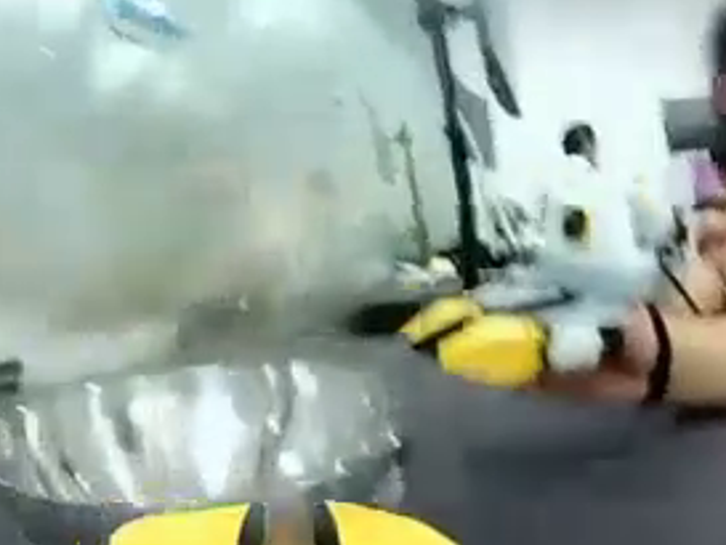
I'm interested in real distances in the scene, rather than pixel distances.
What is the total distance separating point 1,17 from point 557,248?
0.667 meters

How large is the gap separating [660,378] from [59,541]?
1.257ft

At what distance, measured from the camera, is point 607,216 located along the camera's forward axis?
33.2 cm

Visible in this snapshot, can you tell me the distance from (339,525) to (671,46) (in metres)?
3.944

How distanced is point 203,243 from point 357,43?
1.099 metres

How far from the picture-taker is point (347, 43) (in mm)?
1649

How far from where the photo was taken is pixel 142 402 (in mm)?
305

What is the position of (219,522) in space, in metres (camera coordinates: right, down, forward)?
(-0.025, 0.047, 0.095)

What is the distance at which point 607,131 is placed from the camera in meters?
3.329

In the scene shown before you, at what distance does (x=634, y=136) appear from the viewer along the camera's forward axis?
3270 millimetres

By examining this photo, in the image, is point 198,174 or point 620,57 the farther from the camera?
point 620,57

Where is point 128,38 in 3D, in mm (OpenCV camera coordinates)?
(-351, -367, 763)

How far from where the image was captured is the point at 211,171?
96.7cm

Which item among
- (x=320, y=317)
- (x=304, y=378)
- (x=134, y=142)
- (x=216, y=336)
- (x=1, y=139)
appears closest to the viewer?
(x=304, y=378)

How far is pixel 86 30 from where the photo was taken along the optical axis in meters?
0.682

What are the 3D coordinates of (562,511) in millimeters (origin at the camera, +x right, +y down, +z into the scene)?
(123, 139, 299)

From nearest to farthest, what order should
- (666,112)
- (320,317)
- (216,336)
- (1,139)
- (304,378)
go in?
(304,378) → (1,139) → (216,336) → (320,317) → (666,112)

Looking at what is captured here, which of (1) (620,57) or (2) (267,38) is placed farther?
(1) (620,57)

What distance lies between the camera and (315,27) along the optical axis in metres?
1.433

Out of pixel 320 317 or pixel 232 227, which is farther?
pixel 320 317

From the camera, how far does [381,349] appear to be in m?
0.861

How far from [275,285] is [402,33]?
1.634 metres

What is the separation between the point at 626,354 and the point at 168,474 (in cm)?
29.2
